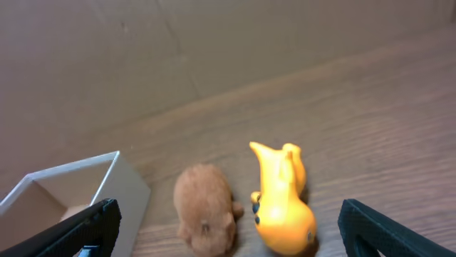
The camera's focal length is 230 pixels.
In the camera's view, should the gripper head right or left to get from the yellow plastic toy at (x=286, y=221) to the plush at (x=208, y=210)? left
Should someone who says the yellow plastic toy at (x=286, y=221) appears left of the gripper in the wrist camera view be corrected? yes
